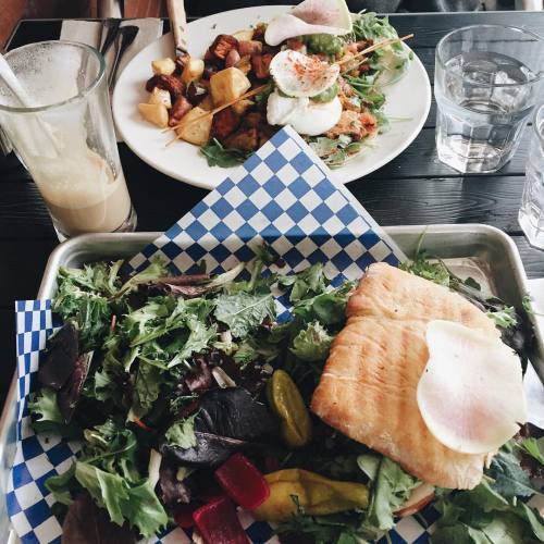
Next, the distance between the poached egg at [303, 113] and the white ceramic plate at [189, 156]. Answer: About 9.9 cm.
Relative to the camera, is the grilled salmon fillet at [394, 372] nearer than the white ceramic plate at [189, 156]? (yes/no) Answer: Yes.
Compute the norm of the vector from the pepperoncini pepper at [308, 495] to the sliced radish at [470, 388]. Answer: About 12.0 cm.
camera to the pepperoncini pepper at [308, 495] distance pls Answer: About 62.7 cm.
